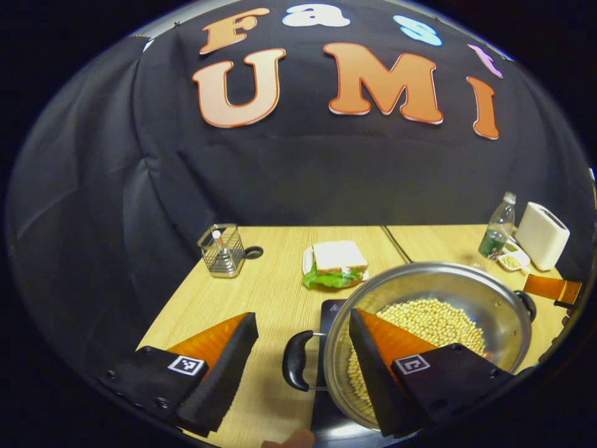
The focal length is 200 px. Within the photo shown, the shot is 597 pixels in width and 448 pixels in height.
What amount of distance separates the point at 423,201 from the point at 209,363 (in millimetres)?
698

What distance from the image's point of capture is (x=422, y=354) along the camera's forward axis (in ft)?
0.21

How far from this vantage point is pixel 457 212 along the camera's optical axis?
0.56 meters

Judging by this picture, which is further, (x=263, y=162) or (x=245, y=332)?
(x=263, y=162)

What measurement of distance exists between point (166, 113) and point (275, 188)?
20.78 inches

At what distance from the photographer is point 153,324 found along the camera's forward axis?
265 mm

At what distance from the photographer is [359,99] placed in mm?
425

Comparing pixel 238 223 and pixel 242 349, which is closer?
pixel 242 349

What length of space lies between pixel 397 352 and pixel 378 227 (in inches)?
21.80

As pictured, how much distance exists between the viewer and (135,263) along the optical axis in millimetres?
494

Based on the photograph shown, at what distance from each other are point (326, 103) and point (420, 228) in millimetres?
519

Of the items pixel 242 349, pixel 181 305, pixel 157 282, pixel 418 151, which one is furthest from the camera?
pixel 157 282

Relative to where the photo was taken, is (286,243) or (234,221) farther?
(234,221)

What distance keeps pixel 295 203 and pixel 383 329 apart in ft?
1.83

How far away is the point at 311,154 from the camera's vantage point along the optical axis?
0.54 metres

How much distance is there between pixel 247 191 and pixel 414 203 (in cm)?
55.6

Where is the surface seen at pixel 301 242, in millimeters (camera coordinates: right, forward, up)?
(8, 539, -57)

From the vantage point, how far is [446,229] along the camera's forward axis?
1.786 feet

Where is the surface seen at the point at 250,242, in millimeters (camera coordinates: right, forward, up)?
(-135, 549, -61)

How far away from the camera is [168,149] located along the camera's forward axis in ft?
1.82

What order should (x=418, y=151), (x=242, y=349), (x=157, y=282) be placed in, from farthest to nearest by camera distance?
(x=157, y=282) → (x=418, y=151) → (x=242, y=349)

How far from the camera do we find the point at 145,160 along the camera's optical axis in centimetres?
51.3

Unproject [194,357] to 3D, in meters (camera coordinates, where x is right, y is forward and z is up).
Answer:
(-0.054, 0.071, -0.079)
